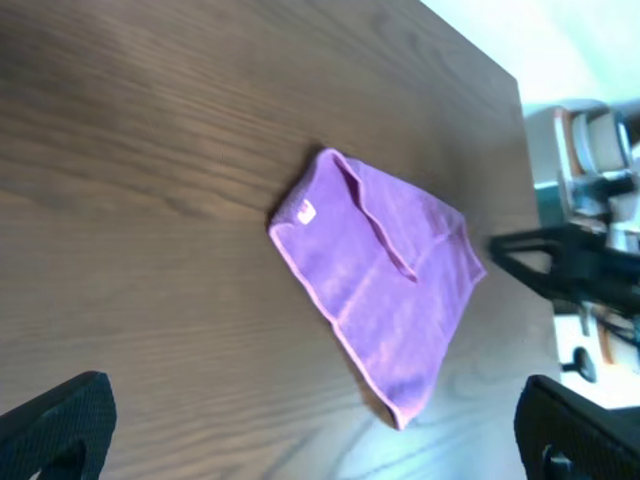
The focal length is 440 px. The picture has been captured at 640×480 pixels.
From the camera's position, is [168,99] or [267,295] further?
[267,295]

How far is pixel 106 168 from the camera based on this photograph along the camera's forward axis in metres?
0.274

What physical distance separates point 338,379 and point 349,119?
0.887 feet

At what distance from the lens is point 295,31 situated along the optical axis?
432 mm

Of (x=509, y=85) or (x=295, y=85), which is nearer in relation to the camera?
(x=295, y=85)

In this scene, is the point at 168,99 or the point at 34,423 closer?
the point at 34,423

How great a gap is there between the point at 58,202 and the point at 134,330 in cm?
8.9

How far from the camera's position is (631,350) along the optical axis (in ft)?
3.664

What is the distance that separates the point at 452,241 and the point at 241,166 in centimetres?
36.5

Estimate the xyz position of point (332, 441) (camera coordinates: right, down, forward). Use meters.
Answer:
(0.010, 0.178, 0.388)

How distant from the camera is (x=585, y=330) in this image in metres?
1.169

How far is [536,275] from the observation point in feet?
1.361

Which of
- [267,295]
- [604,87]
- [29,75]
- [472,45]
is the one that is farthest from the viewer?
[604,87]

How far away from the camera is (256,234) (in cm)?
35.7

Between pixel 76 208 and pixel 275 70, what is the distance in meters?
0.225

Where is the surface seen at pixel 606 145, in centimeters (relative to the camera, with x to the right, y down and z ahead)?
(79.8, -26.4, 123.2)

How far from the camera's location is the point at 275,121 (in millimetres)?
393

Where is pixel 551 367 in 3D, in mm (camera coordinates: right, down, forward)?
(451, 248, 863)

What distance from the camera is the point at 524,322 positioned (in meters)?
0.785

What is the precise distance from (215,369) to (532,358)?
67.3 centimetres

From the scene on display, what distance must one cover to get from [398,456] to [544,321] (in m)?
0.556

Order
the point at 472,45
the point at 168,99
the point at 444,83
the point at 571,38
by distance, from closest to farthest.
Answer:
the point at 168,99, the point at 444,83, the point at 472,45, the point at 571,38

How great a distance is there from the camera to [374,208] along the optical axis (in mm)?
475
